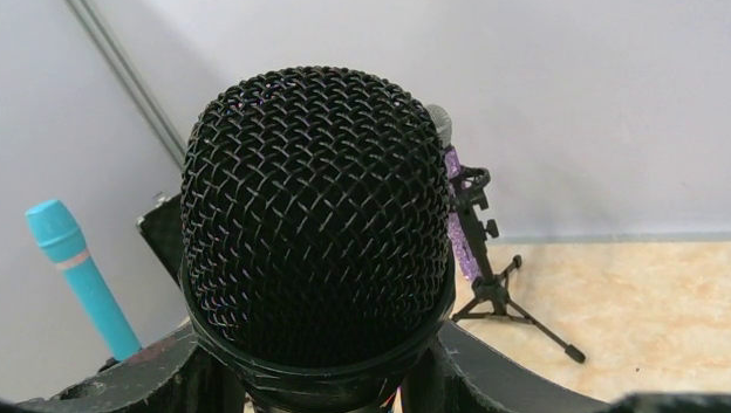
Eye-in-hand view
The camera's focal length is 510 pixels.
Ranking the spot at 172,111 and the spot at 494,32 by depth, the farther comes out as the spot at 172,111.
As for the spot at 639,352 and the spot at 567,301, the farther away is the spot at 567,301.
The spot at 172,111 lies at a distance from the spot at 268,53 of about 29.5 cm.
The scene depth at the spot at 268,53 is 79.8 cm.
From the viewpoint of this photo, the spot at 706,273 is 60.0 cm away.
